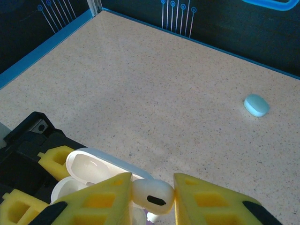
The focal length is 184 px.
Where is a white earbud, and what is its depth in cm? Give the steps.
Position in the image: (151, 194)
Edges: (153, 179), (153, 213)
Size in the image = 213 - 179 = 34 px
Physical size ~ 1.6 cm
Distance = focal length * physical size / size in the image = 184 * 1.6 / 34 = 8.7 cm
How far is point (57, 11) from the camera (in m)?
0.666
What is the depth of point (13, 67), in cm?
61.3
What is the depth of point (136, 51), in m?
0.600
